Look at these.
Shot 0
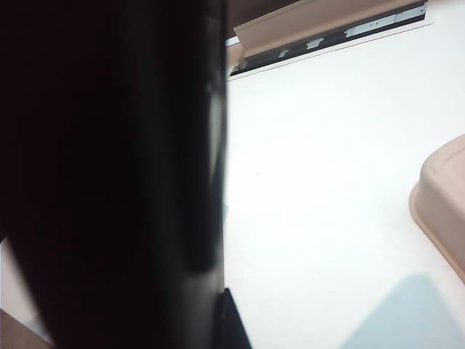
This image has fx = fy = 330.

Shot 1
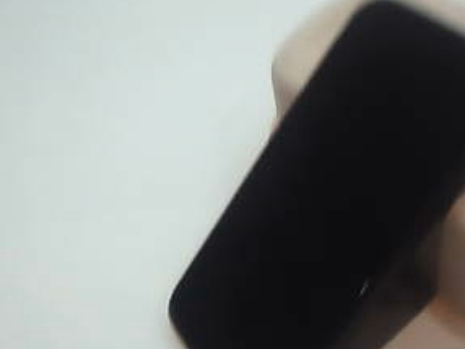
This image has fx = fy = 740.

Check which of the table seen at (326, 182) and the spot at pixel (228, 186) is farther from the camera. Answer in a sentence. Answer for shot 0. I'd go with the spot at pixel (228, 186).
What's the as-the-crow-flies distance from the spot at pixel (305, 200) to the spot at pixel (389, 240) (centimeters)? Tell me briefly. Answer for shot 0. Straight line: 10.6 centimetres.
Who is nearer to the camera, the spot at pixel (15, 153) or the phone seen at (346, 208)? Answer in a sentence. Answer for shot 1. The phone seen at (346, 208) is the nearer one.
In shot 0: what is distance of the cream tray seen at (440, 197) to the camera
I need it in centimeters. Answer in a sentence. The camera is 26.2 centimetres from the cream tray seen at (440, 197).
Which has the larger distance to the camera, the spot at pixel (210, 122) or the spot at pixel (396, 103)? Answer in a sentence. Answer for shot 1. That's the spot at pixel (210, 122).
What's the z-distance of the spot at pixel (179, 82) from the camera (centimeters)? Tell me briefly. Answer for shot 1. Approximately 44.7 centimetres.
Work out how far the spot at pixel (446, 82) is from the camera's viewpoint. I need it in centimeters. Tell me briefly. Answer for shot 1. Depth: 25.9 centimetres.
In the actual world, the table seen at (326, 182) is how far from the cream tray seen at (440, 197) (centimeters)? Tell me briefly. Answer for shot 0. Somewhere around 13.4 centimetres.
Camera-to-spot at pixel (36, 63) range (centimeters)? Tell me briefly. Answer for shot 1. 52.5 centimetres.
